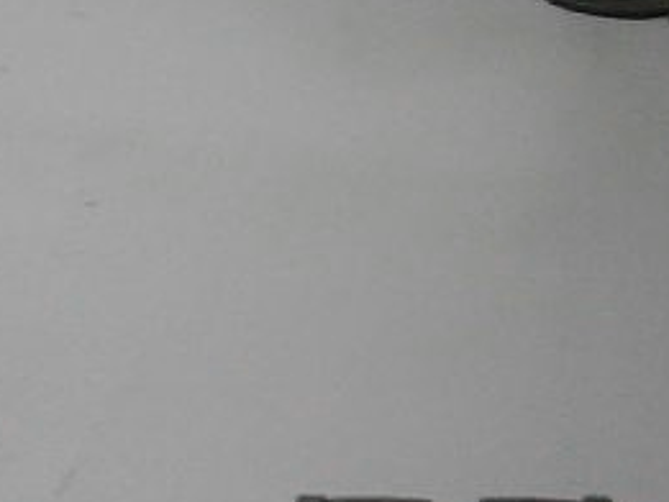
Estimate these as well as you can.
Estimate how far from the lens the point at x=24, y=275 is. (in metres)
2.10 m.
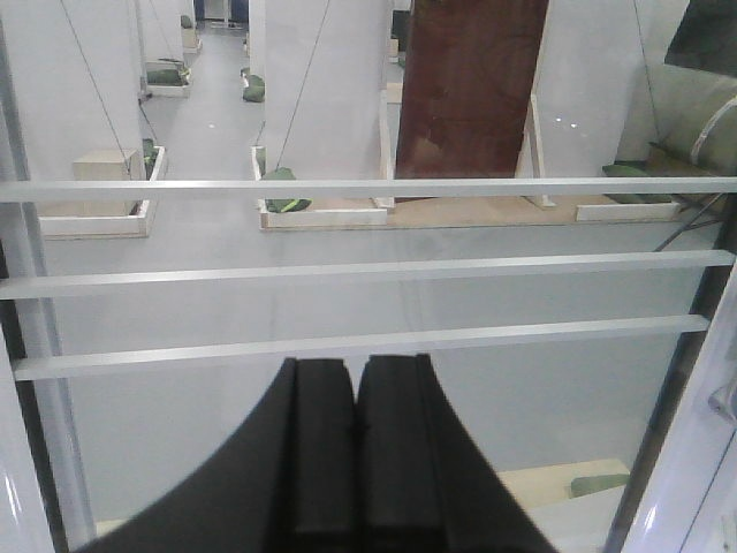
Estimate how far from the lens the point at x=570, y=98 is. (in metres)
0.41 m.
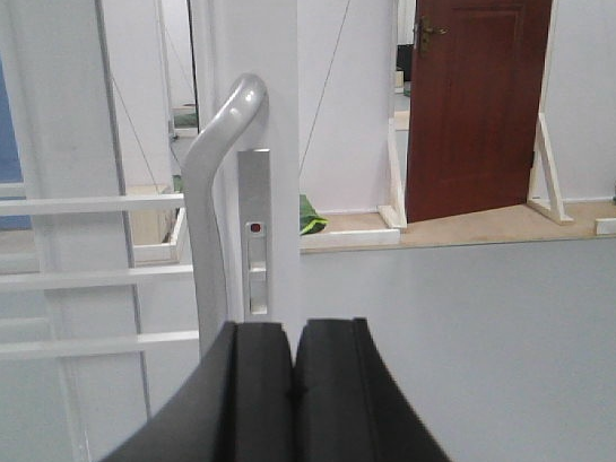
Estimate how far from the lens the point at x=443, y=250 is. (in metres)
2.85 m.
